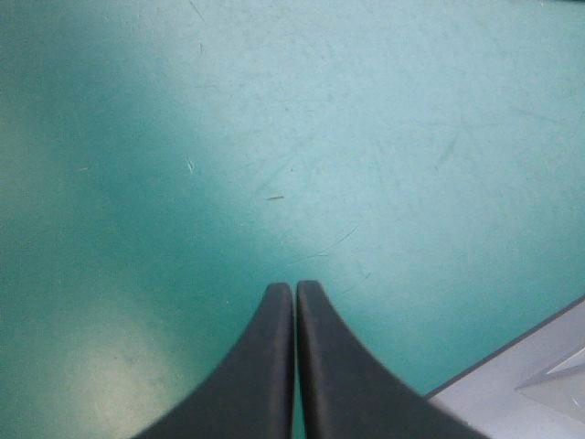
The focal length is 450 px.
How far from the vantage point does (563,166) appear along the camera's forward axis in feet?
0.866

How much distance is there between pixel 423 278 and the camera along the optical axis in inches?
9.90

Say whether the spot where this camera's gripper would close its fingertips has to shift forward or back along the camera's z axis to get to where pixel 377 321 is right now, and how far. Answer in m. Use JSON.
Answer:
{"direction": "forward", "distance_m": 0.127}

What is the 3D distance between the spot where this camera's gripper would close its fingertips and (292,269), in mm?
131

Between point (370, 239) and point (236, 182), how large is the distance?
0.271 feet

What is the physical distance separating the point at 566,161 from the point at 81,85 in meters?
0.284

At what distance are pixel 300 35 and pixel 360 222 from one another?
11.8 centimetres

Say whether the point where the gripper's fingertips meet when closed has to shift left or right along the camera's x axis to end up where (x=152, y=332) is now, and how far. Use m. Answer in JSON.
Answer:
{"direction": "left", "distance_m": 0.075}

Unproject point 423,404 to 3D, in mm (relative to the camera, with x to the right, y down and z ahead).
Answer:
(19, 30, 65)

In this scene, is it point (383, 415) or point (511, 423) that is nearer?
point (383, 415)

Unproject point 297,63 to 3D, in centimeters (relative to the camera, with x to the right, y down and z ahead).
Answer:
(0.5, -8.0, 27.0)

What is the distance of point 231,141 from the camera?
262 millimetres

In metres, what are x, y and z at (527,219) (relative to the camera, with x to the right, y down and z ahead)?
(0.136, 0.012, 0.258)

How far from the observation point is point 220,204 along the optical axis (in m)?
0.256

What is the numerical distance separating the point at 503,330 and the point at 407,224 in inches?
2.99

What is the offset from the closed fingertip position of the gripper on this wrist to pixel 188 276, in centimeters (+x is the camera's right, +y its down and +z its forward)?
(-5.6, 1.2, 12.9)

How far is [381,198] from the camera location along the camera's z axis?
258mm

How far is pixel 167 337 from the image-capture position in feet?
0.799

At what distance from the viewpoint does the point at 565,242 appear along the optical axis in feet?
0.842

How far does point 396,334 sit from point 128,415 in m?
0.147

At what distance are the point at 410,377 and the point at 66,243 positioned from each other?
0.657ft

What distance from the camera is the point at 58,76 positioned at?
0.870ft

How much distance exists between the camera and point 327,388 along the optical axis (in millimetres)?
70

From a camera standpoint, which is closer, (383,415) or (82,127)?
(383,415)
